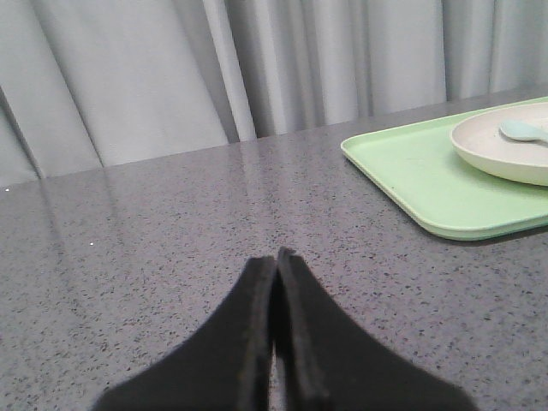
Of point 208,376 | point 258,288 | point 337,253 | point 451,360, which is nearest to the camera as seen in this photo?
point 208,376

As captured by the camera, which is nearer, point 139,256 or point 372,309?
point 372,309

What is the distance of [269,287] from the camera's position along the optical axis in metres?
0.100

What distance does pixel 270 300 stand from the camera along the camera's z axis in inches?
3.83

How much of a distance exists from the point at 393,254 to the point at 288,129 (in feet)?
1.277

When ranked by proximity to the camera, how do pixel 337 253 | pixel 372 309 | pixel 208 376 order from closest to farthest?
pixel 208 376
pixel 372 309
pixel 337 253

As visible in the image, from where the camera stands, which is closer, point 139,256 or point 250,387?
point 250,387

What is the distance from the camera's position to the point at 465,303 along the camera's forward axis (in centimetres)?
23.1

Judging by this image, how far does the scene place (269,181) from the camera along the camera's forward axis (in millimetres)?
462

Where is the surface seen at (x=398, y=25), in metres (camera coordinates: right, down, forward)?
(0.176, -0.230, 0.602)

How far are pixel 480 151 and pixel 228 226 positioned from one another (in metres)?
0.267

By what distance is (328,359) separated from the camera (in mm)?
67

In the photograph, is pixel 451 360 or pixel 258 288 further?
pixel 451 360

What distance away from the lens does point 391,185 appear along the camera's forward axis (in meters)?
0.394

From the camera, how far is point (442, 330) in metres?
0.215

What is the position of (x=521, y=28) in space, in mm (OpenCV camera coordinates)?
(361, -231, 619)

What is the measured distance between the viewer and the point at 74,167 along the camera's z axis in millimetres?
630

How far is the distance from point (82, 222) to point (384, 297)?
0.339 metres

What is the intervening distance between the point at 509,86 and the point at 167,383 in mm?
726

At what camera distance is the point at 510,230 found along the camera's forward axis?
280mm

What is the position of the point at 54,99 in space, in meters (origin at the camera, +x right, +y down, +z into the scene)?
(-0.305, -0.120, 0.586)

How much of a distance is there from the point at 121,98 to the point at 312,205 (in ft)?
1.201

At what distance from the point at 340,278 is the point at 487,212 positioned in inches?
5.14
